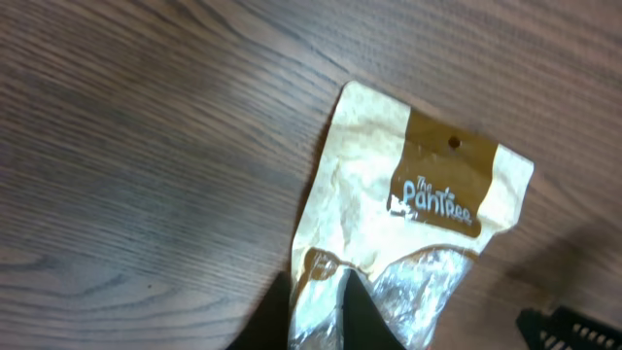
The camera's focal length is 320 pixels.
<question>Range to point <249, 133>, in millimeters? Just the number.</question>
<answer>174</answer>
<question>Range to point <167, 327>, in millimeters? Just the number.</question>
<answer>199</answer>
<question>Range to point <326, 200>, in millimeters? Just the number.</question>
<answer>185</answer>
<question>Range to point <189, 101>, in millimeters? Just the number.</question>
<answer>163</answer>
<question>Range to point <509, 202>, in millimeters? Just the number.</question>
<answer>212</answer>
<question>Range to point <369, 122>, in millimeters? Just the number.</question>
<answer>184</answer>
